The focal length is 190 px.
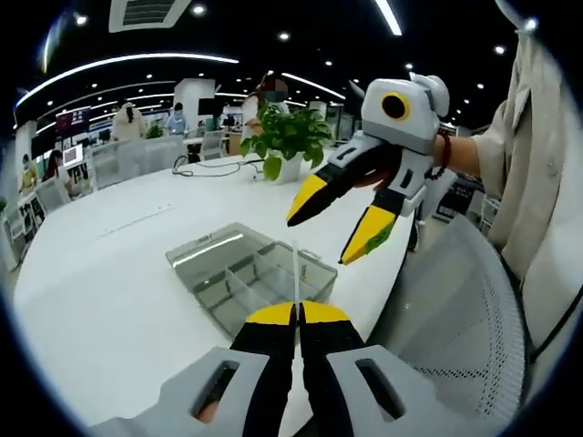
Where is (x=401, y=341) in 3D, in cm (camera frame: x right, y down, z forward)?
(13.3, 15.7, 17.9)

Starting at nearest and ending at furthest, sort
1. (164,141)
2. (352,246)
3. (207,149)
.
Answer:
(352,246) → (164,141) → (207,149)

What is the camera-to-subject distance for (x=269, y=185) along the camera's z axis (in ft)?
2.341

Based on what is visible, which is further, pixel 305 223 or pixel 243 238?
pixel 305 223

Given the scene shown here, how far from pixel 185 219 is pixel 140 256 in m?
0.166

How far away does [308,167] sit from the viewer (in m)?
1.060

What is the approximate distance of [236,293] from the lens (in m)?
0.241

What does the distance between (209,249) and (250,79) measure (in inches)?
244.22

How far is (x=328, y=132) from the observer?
69.4 centimetres

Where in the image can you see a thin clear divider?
(296, 275)

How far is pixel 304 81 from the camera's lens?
179.28 inches

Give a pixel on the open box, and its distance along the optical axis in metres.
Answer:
(229,289), 0.250 metres

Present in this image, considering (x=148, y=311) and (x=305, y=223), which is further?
(x=305, y=223)

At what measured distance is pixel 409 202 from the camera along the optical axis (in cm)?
13.0

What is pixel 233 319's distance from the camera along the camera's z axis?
0.217 m

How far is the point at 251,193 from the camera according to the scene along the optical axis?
0.624m

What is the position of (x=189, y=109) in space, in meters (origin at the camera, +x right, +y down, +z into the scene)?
(-2.901, -2.926, 3.997)

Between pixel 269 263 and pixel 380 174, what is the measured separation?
0.182 meters

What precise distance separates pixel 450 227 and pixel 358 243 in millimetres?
252
